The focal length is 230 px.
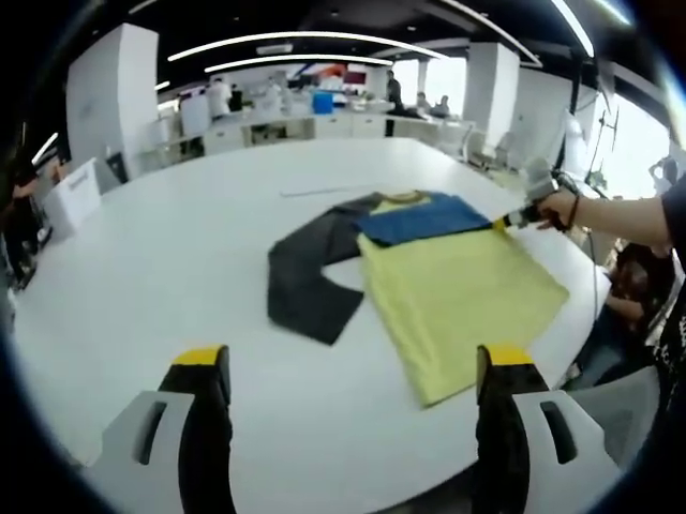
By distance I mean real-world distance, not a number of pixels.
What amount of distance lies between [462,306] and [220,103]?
4419mm

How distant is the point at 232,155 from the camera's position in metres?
0.801

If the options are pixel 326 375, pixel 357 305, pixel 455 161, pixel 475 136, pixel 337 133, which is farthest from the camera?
pixel 475 136

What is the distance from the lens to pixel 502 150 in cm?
262.0

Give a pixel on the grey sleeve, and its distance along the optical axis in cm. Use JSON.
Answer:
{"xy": [311, 278], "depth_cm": 30.7}

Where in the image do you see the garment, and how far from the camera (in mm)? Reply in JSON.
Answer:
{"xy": [461, 288], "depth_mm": 303}

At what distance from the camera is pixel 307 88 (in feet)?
15.115

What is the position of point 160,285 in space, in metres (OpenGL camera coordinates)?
(-0.311, -0.053, -0.270)

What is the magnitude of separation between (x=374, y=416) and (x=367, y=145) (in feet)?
3.212

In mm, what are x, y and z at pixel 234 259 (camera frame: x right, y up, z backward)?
(-188, -11, -331)

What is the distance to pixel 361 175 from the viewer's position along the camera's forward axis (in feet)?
2.039

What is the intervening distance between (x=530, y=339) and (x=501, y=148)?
3562mm

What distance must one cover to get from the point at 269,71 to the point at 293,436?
22.595 ft

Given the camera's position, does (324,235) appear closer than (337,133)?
Yes

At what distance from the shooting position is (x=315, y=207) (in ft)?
1.520

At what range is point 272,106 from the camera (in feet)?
5.922

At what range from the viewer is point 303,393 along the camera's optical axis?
0.618ft

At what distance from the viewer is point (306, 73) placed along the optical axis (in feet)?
15.273

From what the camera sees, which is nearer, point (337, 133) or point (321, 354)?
point (321, 354)
